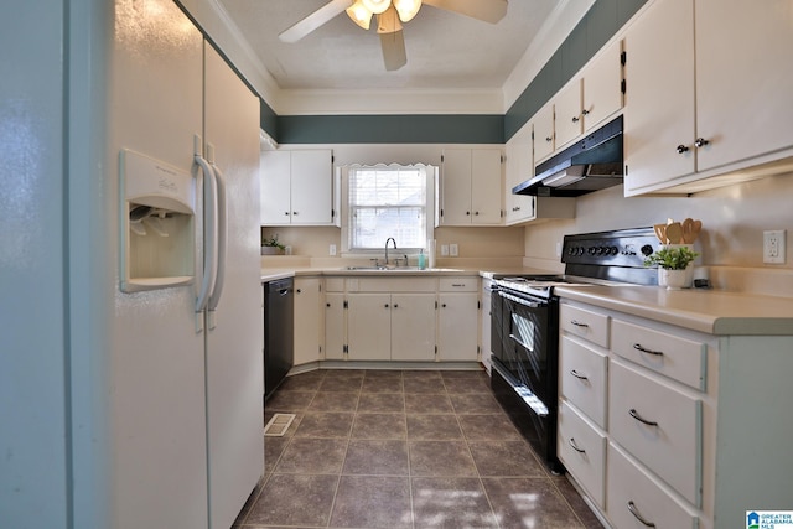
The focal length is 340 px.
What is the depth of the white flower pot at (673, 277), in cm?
143.4
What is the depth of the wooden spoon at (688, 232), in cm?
144.5
